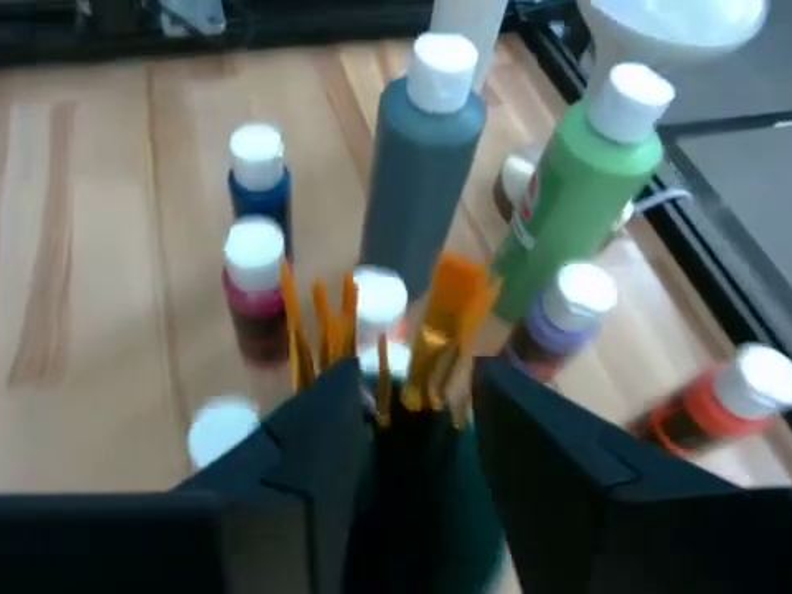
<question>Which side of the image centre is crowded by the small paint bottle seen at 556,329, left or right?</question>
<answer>right</answer>
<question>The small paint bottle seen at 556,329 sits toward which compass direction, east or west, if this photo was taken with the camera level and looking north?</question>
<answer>east</answer>
